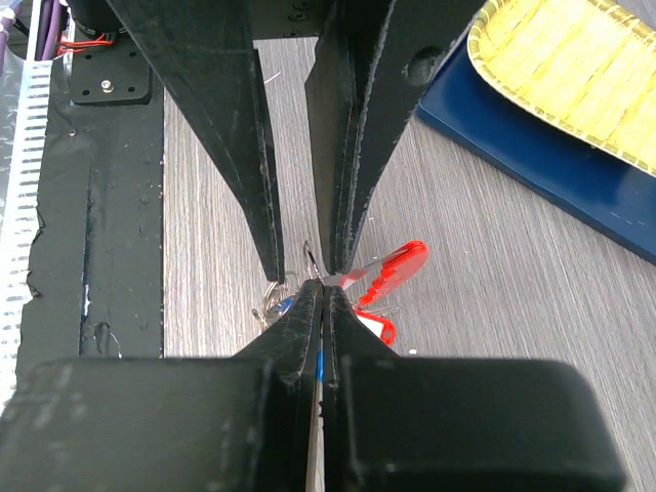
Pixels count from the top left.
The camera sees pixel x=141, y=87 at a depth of 14.3 in.
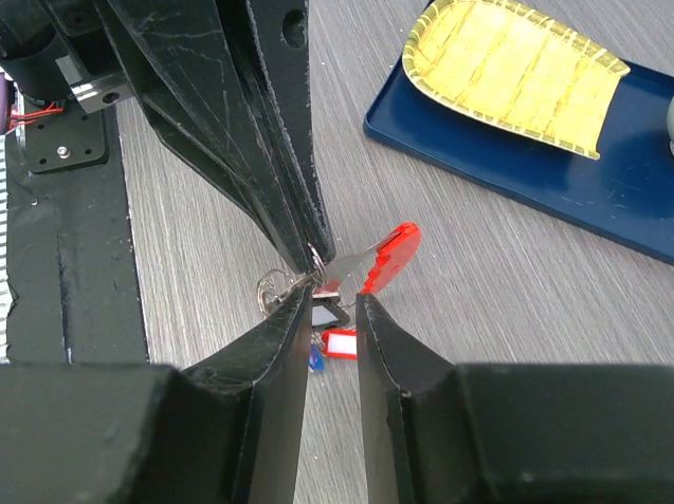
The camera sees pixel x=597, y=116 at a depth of 15.5 in.
